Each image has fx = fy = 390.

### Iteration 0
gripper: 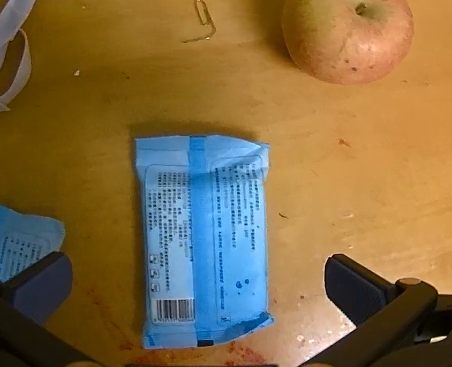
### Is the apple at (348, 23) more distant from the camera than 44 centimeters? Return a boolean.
false


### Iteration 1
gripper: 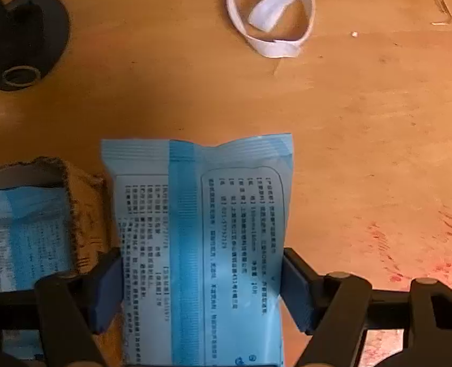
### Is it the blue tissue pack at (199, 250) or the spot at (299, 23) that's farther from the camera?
spot at (299, 23)


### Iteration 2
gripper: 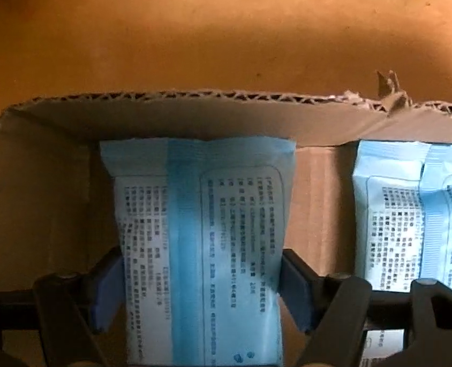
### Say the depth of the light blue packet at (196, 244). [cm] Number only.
14.3

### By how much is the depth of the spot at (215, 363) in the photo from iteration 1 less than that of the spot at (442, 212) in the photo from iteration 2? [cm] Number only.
2.8

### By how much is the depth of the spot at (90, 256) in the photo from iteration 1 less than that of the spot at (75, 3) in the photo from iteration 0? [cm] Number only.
3.7

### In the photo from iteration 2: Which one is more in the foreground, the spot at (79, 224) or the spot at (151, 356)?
spot at (151, 356)

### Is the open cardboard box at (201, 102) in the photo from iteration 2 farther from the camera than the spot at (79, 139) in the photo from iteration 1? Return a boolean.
false

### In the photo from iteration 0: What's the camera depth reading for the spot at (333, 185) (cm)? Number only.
24.9

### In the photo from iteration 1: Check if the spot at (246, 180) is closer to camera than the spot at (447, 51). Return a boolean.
true

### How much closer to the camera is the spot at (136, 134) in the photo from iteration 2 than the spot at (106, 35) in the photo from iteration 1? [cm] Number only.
13.8

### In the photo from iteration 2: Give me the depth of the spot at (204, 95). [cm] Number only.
9.6

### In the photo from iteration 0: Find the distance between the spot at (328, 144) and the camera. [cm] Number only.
25.0

